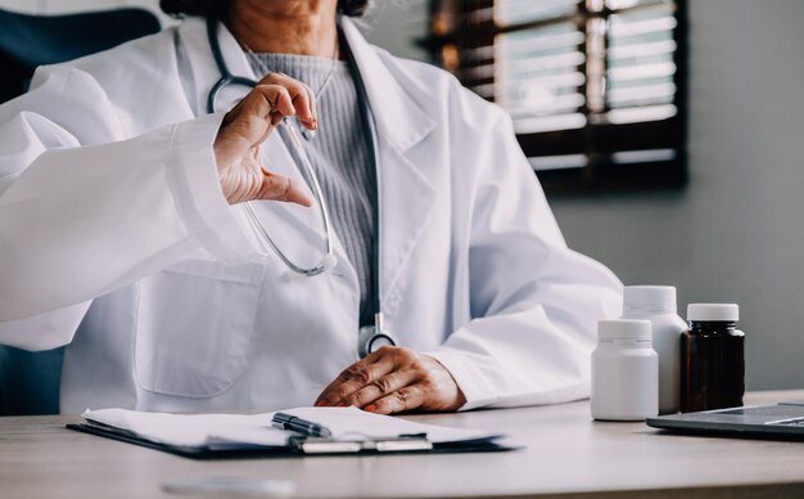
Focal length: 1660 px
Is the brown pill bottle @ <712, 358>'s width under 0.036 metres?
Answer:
No.
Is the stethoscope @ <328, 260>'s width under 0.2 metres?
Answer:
Yes.
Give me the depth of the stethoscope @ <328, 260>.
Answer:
156.7 centimetres.
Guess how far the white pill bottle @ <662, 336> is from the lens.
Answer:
128.6 centimetres.
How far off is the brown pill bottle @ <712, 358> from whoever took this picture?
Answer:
126.4 centimetres.
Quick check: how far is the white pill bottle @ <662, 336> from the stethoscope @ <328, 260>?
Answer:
39.5 centimetres.
